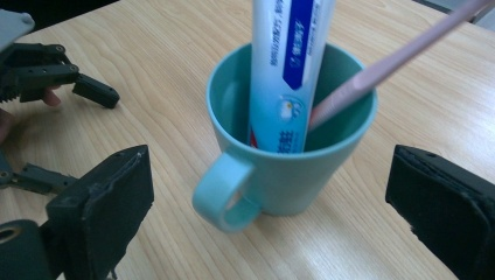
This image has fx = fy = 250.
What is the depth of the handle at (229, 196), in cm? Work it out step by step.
Actual size ≈ 3.4 cm
Endpoints: (209, 222), (254, 167)
Size in the image = √((254 − 209)² + (222 − 167)²) = 71 px
Depth = focal length × actual size ÷ size in the image = 250 × 3.4 ÷ 71 = 12.0 cm
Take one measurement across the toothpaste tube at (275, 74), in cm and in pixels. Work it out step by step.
Actual size ≈ 3.5 cm
Endpoints: (252, 74), (317, 76)
Size in the image = √((317 − 252)² + (76 − 74)²) = 65 px
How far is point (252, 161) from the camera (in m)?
0.12
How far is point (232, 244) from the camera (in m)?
0.18
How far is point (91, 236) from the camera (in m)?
0.06
